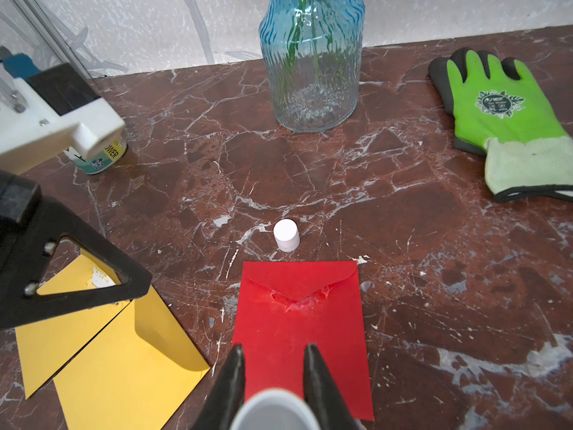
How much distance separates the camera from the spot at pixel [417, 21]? About 43.7 cm.
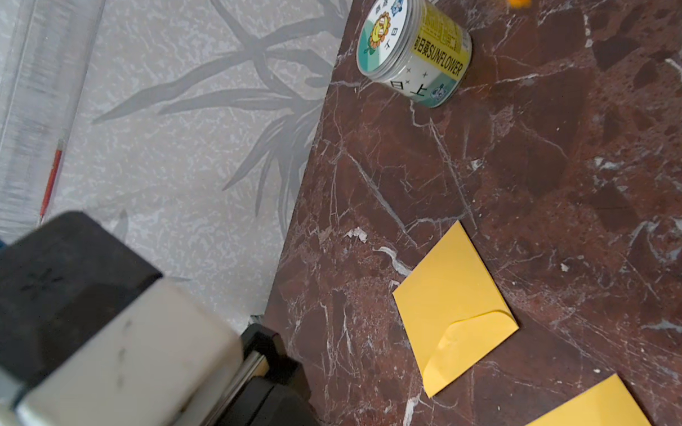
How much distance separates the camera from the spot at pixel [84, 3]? About 54.5 cm.
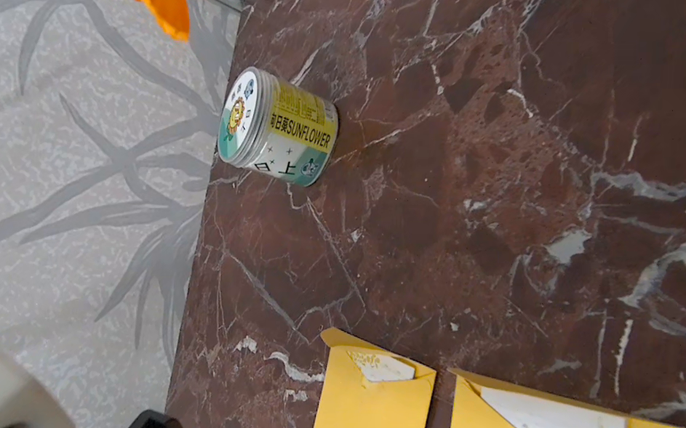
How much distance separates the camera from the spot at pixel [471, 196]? About 32.7 cm.
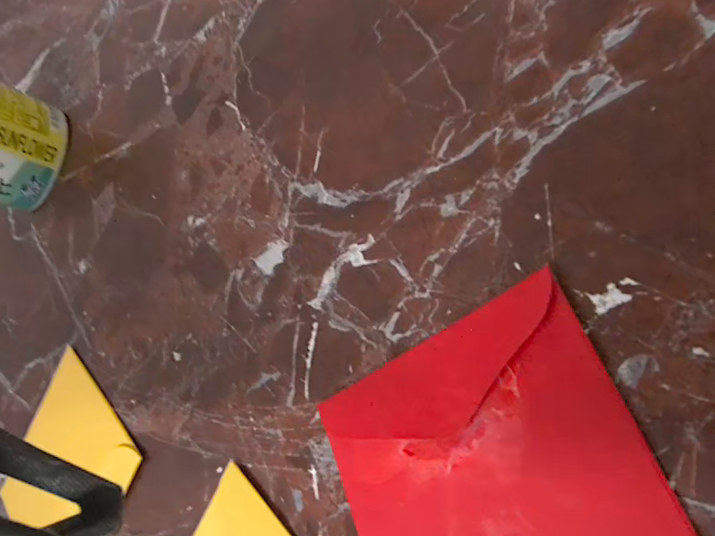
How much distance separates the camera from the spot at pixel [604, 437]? About 20.6 cm.
